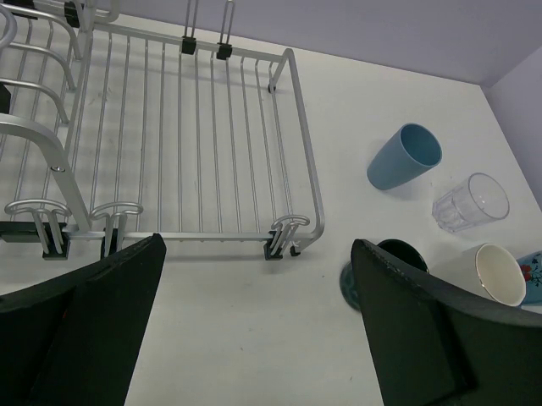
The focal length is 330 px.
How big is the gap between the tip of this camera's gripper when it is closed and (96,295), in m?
0.07

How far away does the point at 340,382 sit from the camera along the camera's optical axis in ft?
1.36

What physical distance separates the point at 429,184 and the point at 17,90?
66.8cm

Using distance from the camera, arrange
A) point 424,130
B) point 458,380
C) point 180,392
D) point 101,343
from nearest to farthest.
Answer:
1. point 458,380
2. point 101,343
3. point 180,392
4. point 424,130

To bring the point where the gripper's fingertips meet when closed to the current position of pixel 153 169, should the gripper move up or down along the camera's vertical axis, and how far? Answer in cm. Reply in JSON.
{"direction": "up", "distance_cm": 6.6}

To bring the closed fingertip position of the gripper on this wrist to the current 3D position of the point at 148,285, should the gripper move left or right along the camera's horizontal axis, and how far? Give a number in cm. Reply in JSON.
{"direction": "left", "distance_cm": 4.3}

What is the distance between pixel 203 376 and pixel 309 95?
0.49m

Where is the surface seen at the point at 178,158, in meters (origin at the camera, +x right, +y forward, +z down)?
(-0.129, 0.469, -0.066)

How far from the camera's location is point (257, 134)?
533mm

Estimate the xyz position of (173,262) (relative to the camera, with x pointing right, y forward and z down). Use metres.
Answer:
(-0.119, 0.409, 0.071)

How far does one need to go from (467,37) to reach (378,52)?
0.19 metres

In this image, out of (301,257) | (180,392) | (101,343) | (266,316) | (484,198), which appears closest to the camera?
(101,343)

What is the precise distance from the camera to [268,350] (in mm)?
403

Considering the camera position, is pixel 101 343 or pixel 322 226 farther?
pixel 322 226

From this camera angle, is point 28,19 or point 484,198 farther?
point 484,198

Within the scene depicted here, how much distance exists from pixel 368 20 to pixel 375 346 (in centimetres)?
66.1

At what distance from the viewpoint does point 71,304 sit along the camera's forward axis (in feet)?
0.27

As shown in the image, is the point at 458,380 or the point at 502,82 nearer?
the point at 458,380

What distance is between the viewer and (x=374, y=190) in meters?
0.57

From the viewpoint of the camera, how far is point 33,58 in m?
0.46

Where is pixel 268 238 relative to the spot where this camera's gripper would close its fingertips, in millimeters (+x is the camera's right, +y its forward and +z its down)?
(5, 241, 22)

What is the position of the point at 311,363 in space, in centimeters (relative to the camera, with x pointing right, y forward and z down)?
(5.2, 41.3, 19.8)

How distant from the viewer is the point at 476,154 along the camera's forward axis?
2.329ft

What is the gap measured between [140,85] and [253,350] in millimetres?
412

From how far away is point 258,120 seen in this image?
1.791ft

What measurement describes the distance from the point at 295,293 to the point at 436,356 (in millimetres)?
379

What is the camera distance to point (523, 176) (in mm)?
736
